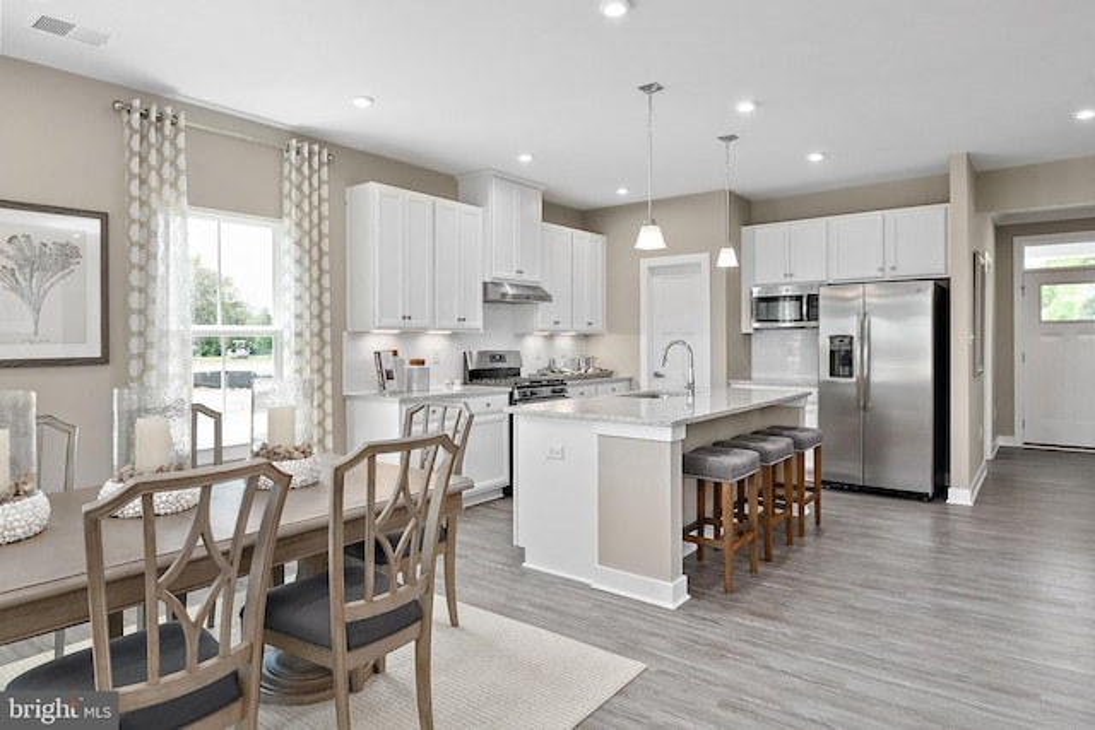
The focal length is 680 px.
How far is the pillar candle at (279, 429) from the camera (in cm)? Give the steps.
Edges: (280, 405), (280, 447)
Real size ≈ 14.9 cm
Size in the image = 447 - 405 = 42 px
Depth = focal length · real size / size in the image = 680 · 14.9 / 42 = 241.2 cm
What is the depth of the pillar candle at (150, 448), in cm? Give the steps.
Edges: (153, 415), (152, 473)
Real size ≈ 17.8 cm
Size in the image = √((153 - 152)² + (473 - 415)²) = 58 px
Depth = focal length · real size / size in the image = 680 · 17.8 / 58 = 208.7 cm
